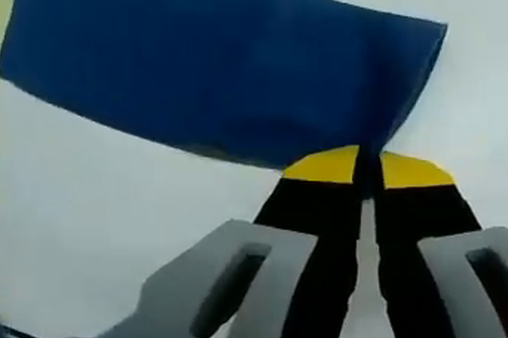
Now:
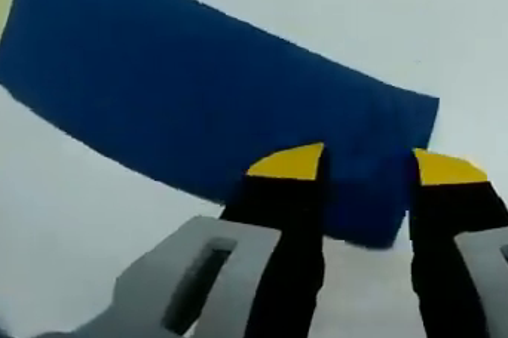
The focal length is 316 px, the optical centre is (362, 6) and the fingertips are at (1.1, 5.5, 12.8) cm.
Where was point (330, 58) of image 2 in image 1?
[340, 1]
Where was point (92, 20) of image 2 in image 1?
[94, 0]
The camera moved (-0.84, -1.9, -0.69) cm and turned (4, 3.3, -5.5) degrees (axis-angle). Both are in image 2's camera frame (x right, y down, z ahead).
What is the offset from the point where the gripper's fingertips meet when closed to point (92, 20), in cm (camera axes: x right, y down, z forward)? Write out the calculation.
Match in image 1: (94, 0)
Lens distortion: large, but it has little effect on this depth
With the camera's turn undone = (94, 0) rotated by (-4, -3.3, 5.5) degrees = (62, -6)
Parallax in x = 62 - 92 = -30 px
Pixels from centre = 62 - 362 = -300 px
Depth = (focal length * move right - pixels from centre * move ahead) / parallax = (316 * (-0.84) - (-300) * (-0.69)) / (-30) = (-265.44 - 207) / (-30) = -472.44 / (-30) = 15.7 cm
Right of the camera ~ -18.4 cm
Down from the camera ~ 0.9 cm
Offset = (right, down, depth) - fingertips = (-18.4, 0.9, 15.7) - (1.1, 5.5, 12.8) = (-19.5, -4.6, 2.9) cm
Between the fingers? no
